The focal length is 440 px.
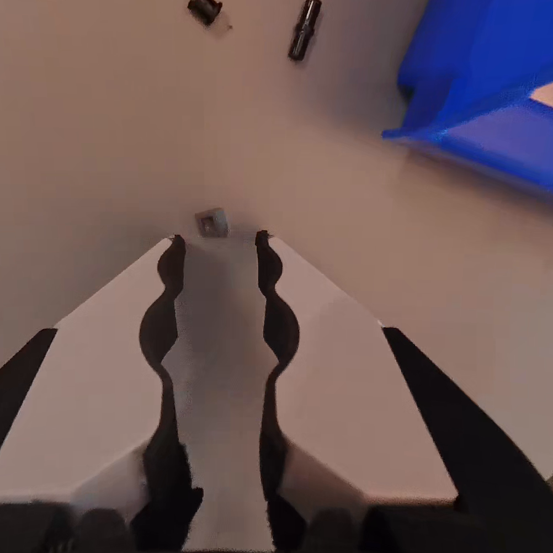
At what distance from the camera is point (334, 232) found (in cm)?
16.3

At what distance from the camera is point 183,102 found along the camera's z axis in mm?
139

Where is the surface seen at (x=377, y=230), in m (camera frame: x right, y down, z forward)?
(0.035, -0.016, 0.166)

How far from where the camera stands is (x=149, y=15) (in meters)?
0.129

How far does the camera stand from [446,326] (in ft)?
0.607

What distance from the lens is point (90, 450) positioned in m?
0.065

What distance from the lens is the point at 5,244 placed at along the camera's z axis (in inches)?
5.60

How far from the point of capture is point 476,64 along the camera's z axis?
9.4cm

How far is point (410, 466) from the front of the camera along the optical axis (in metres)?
0.070

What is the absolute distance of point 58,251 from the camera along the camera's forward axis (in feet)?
0.480

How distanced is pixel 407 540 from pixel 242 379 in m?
0.121

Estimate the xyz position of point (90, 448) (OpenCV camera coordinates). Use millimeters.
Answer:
(-29, 27, 65)

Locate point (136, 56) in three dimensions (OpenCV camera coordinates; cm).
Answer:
(-4.3, -6.7, 13.2)
